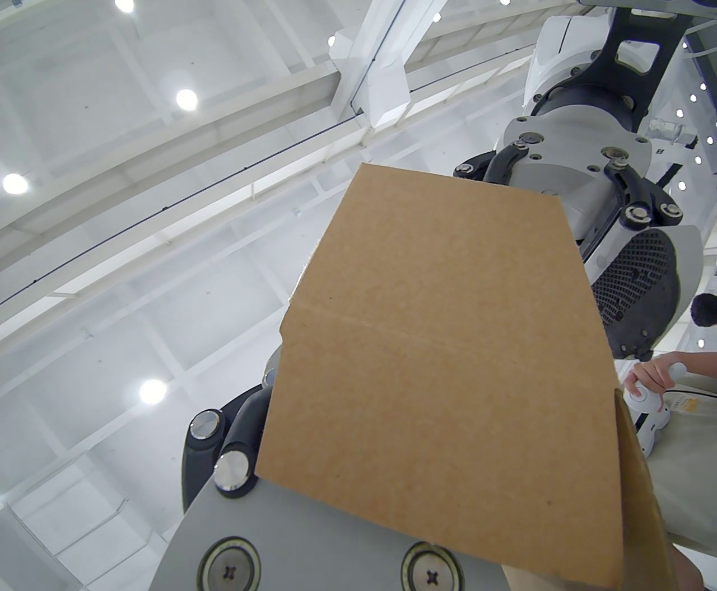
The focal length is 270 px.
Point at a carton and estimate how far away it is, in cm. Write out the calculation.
Location: (443, 358)
Endpoints: (281, 335), (621, 399)
Size in pixels = sqrt((621 - 281)^2 + (399 - 335)^2) = 346 px
Actual size: about 7.7 cm
Distance from the camera = focal length * actual size / size in pixels = 270 * 7.7 / 346 = 6.0 cm
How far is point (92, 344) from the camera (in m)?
3.13
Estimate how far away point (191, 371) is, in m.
3.41
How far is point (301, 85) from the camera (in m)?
3.15
